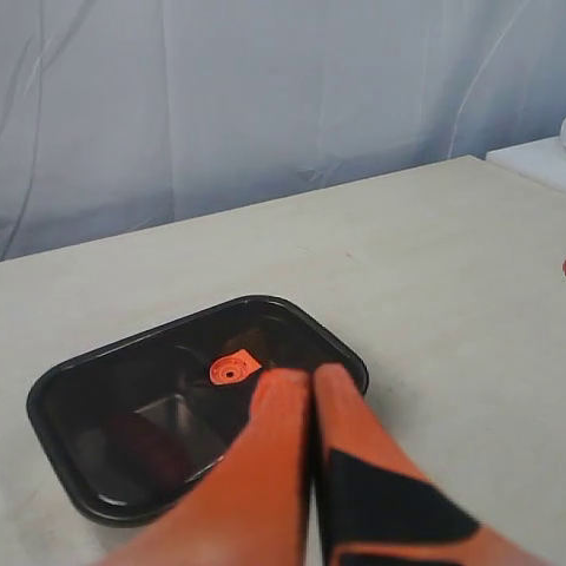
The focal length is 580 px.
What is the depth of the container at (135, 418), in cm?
44.0
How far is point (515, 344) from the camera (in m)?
0.608
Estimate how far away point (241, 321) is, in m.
0.506
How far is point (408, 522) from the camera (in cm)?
6.6
